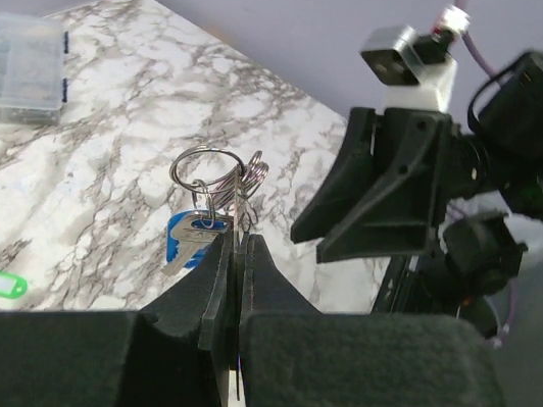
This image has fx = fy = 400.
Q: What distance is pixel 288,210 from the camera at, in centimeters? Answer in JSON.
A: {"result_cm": 58.9}
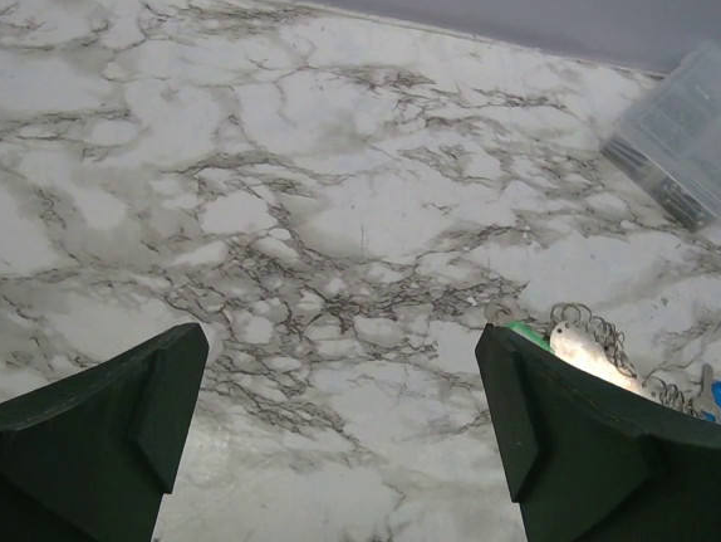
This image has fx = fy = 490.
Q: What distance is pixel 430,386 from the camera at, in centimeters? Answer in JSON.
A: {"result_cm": 36.6}
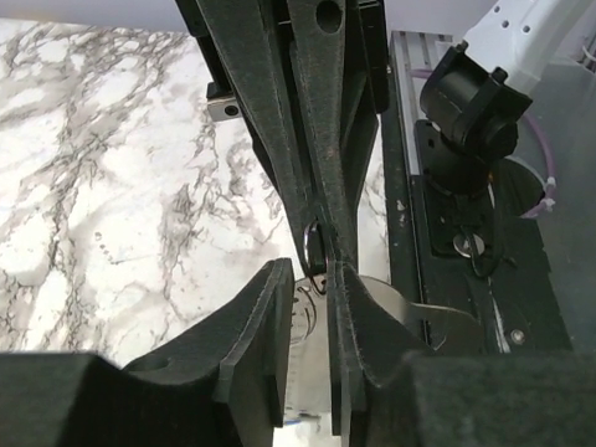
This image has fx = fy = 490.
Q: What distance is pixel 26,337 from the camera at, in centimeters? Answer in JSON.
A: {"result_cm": 40.0}
